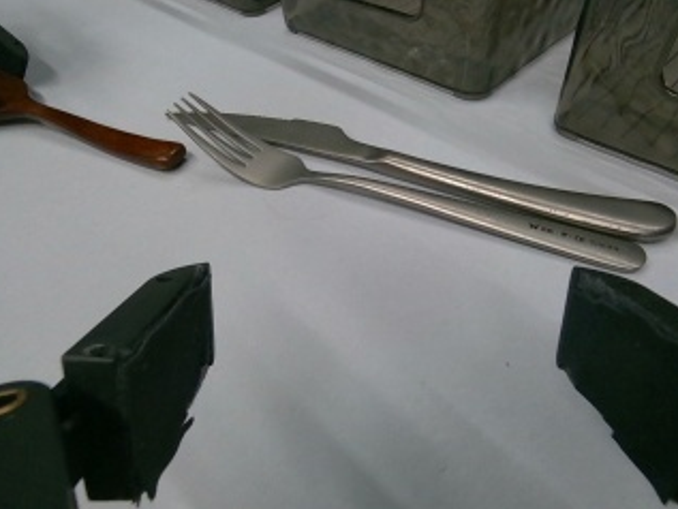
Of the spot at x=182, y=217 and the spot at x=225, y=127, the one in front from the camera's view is the spot at x=182, y=217.
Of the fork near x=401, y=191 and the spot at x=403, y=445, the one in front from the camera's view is the spot at x=403, y=445.
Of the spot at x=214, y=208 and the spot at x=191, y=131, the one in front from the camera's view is the spot at x=214, y=208.
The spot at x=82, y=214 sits 202 millimeters from the camera.
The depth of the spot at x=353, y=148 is 204 millimeters.
